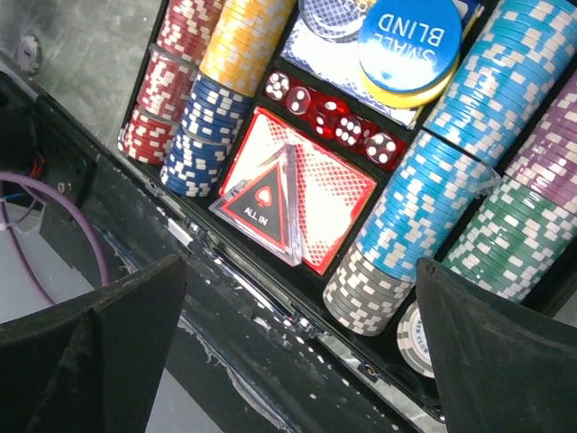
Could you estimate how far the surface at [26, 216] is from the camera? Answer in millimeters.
444 millimetres

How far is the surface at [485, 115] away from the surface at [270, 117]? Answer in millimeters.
124 millimetres

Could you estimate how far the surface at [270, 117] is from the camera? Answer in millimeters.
241 millimetres

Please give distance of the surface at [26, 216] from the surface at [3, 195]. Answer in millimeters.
48 millimetres

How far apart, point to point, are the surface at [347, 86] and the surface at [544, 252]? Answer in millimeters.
127 millimetres

